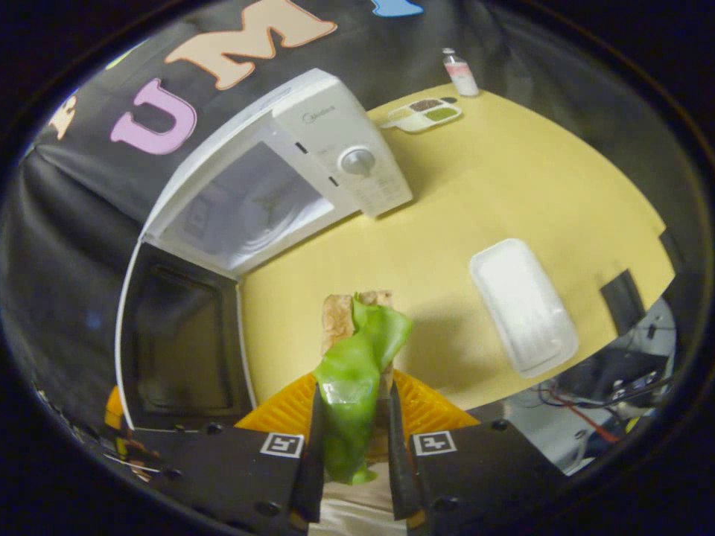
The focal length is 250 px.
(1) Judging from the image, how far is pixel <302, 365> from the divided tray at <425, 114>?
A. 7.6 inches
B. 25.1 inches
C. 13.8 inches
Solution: B. 25.1 inches
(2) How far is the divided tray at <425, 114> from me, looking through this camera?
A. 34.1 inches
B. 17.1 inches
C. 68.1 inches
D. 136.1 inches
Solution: B. 17.1 inches
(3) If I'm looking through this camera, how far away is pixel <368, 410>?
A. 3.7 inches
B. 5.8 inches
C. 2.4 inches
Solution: A. 3.7 inches
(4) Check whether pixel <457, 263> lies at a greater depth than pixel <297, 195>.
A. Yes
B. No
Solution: B. No
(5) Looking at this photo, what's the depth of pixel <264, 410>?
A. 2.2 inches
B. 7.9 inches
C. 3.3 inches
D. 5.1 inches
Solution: C. 3.3 inches
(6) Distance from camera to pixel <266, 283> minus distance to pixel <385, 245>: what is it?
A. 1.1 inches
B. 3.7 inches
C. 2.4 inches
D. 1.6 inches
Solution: B. 3.7 inches
